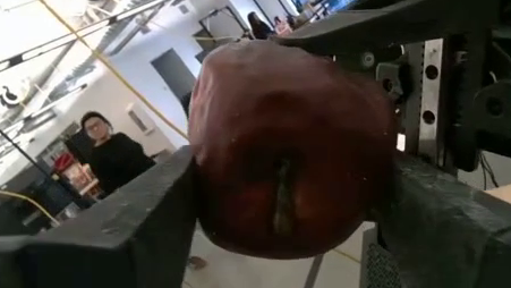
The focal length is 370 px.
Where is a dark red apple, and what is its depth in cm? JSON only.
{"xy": [294, 119], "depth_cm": 8.5}
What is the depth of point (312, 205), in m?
0.089
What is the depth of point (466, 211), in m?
0.066
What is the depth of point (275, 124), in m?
0.085
